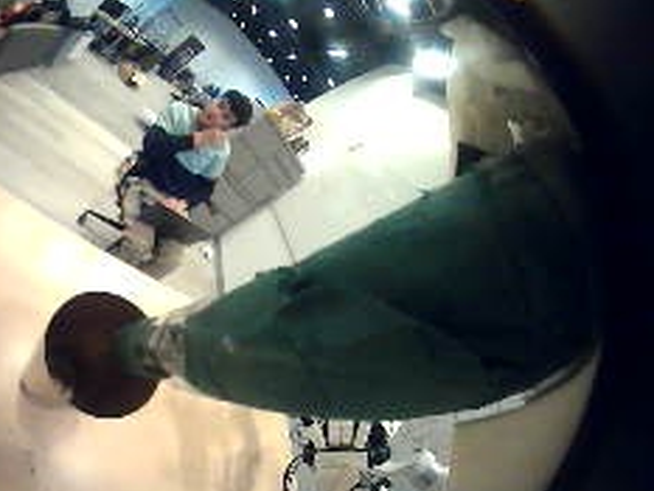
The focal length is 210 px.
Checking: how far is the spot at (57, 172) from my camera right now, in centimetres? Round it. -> 60 cm.
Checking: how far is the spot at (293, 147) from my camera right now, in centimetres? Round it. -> 229 cm.
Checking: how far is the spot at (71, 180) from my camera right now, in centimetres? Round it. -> 71 cm.
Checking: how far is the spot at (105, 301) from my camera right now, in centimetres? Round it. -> 9 cm.
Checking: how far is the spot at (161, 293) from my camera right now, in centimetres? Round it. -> 43 cm.
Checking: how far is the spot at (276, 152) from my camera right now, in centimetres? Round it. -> 211 cm.
